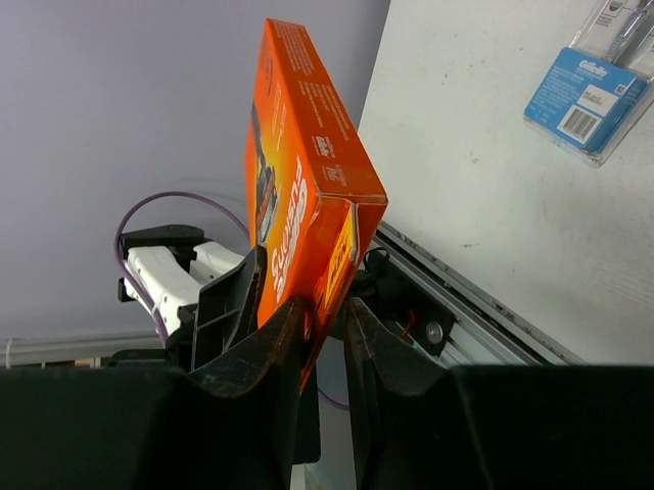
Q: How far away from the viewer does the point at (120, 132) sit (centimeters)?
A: 60.1 cm from the camera.
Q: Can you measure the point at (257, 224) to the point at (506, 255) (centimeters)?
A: Best guess: 33.9 cm.
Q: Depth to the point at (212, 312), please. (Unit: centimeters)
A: The point at (212, 312) sits about 24.6 cm away.
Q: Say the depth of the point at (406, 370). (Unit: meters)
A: Its depth is about 0.076 m.
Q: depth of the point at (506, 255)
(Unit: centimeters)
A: Around 45.8 cm.
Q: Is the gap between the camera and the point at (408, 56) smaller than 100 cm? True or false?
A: true
